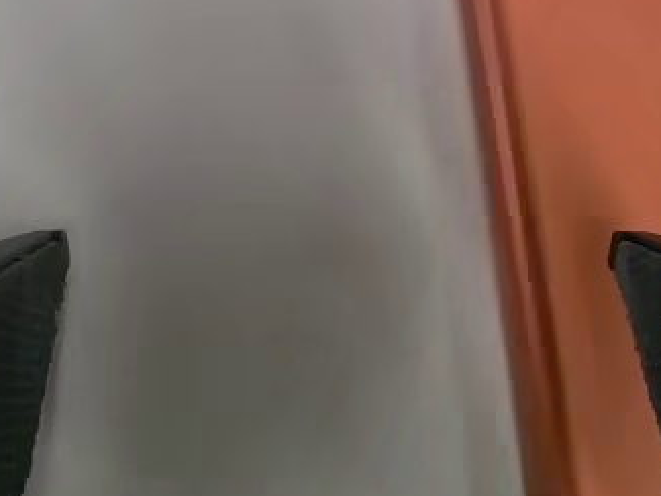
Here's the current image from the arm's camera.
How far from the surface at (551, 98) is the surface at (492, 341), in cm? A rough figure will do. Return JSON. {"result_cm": 4}
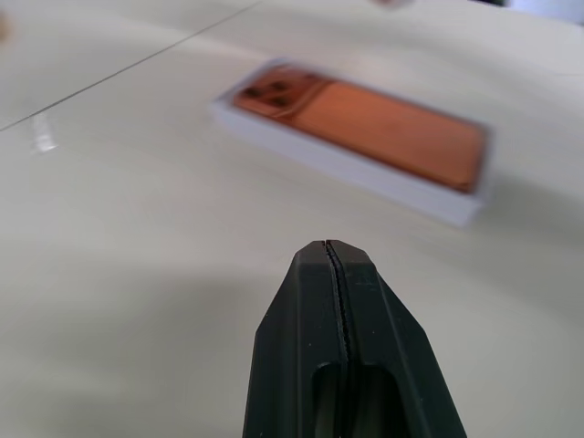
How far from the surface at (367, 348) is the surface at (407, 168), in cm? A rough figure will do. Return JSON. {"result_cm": 18}
